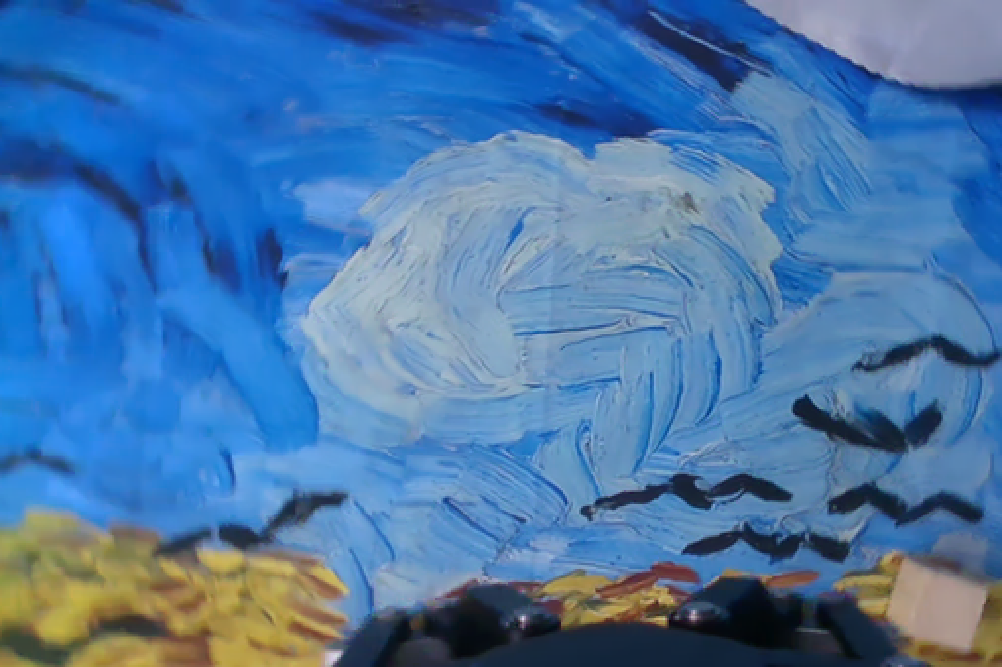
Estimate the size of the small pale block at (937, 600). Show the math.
True size ≈ 3.5 cm
Edges: (926, 643), (947, 567)
Size in pixels = √((947 - 926)² + (643 - 567)²) = 79 px
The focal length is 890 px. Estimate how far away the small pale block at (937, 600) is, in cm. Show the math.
Distance = focal length × true size / size in pixels = 890 × 3.5 / 79 = 39.4 cm
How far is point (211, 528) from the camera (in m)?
0.422
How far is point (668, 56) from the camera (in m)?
0.429
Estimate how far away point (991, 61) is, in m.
0.430
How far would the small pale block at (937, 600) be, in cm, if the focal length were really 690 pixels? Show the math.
Distance = focal length × true size / size in pixels = 690 × 3.5 / 79 = 30.6 cm
